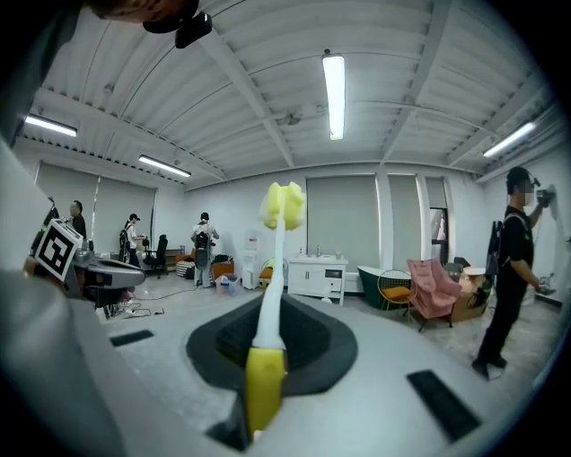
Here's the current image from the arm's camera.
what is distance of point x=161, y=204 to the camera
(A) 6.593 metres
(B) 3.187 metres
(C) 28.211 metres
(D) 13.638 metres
B
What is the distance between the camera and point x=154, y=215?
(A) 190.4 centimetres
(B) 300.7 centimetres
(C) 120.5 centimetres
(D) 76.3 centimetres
B
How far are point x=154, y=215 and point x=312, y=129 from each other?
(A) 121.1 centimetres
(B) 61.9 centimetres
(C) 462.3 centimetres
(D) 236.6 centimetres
C
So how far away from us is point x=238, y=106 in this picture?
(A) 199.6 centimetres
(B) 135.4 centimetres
B
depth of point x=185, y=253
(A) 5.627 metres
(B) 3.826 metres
B
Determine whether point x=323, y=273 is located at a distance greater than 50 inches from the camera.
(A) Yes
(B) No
A
